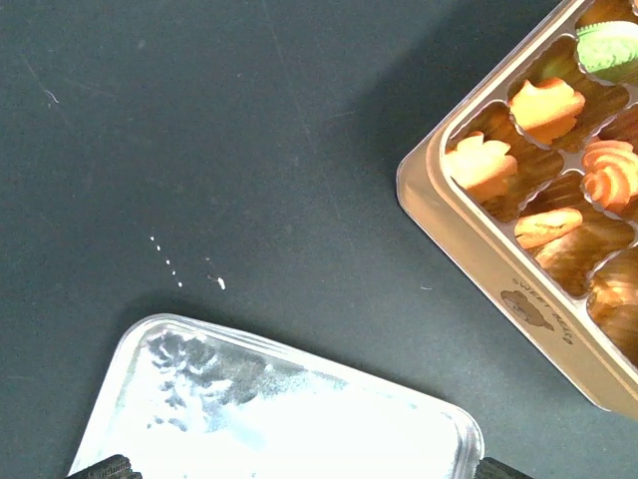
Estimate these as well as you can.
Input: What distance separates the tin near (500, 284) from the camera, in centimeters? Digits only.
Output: 20.8
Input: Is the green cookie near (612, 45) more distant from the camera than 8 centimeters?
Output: Yes
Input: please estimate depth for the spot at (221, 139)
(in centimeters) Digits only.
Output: 22.1
